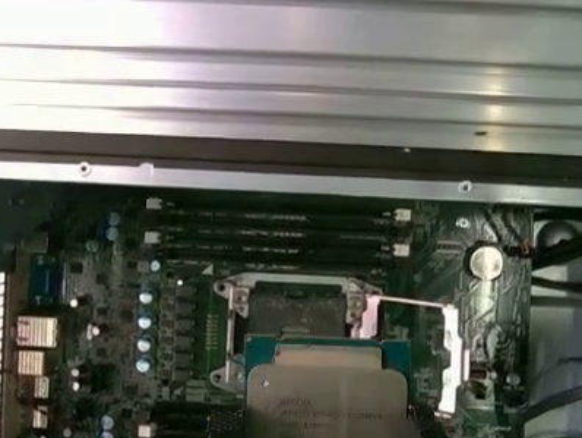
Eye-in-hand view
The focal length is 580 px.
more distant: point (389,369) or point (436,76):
Point (436,76)
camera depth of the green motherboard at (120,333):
36.0 centimetres
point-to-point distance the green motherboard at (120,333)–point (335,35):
23.5 centimetres
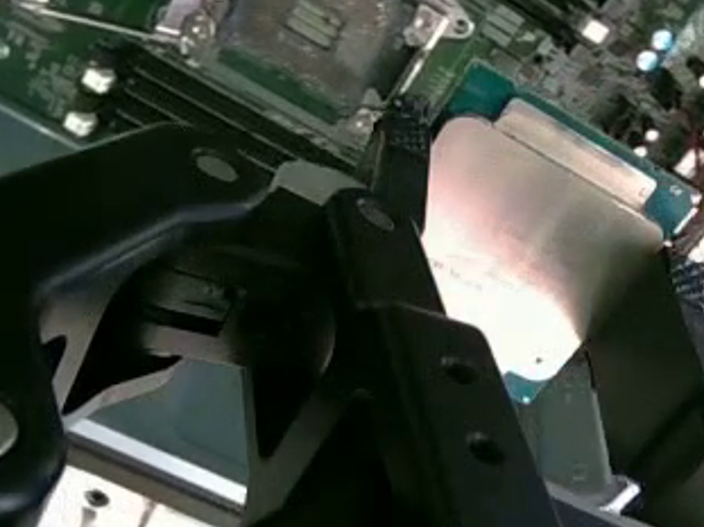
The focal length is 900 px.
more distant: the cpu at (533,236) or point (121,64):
Point (121,64)
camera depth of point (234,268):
10.4 centimetres
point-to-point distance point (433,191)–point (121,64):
24.2 centimetres
